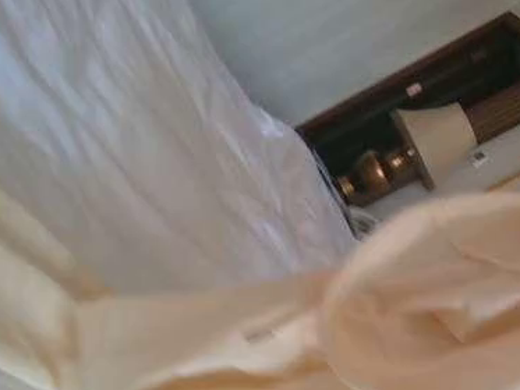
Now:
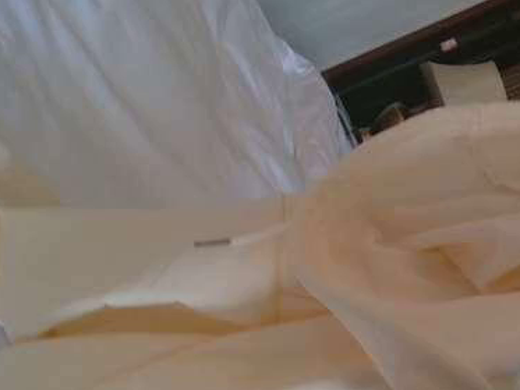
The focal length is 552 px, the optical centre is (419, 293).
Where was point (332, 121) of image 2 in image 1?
[314, 177]
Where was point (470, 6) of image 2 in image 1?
[430, 52]
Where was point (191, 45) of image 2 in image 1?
[188, 132]
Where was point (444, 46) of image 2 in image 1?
[410, 91]
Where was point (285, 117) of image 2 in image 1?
[271, 181]
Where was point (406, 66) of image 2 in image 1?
[376, 113]
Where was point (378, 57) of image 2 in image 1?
[348, 108]
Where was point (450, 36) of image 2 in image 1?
[415, 81]
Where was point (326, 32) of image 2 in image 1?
[297, 90]
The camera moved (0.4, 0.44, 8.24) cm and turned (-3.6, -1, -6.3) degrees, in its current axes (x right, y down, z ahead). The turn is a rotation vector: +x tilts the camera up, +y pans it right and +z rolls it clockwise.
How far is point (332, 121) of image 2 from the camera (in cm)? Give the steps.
In image 1: (314, 177)
Lens distortion: small
Without the rotation = (314, 177) rotated by (3.6, 1, 6.3) degrees = (338, 130)
Parallax in y = 130 - 121 = 9 px, too small to triangulate
Depth by eye ≈ 144.7 cm
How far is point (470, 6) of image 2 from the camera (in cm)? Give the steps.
In image 1: (430, 52)
Lens distortion: small
Without the rotation = (430, 52) rotated by (3.6, 1, 6.3) degrees = (469, 13)
Parallax in y = 13 - 6 = 7 px, too small to triangulate
Depth by eye ≈ 349.8 cm
